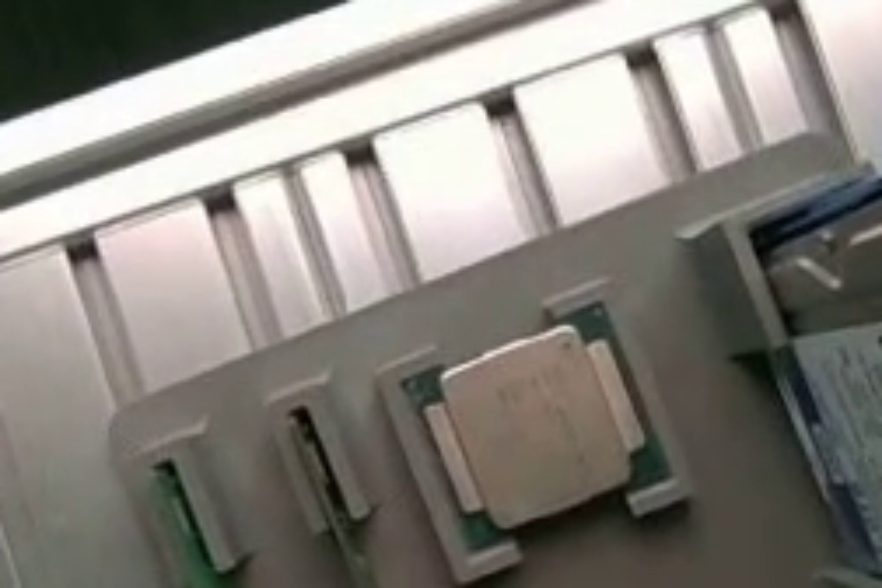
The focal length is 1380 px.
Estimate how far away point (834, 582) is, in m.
0.34
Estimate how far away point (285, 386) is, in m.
0.36
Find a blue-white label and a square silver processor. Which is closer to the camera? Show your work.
Blue-white label: pixel (880, 404), depth ≈ 28.3 cm
Square silver processor: pixel (537, 435), depth ≈ 34.7 cm
Depths: 28.3 < 34.7
Closer to the camera: blue-white label
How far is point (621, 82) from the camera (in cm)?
37.0
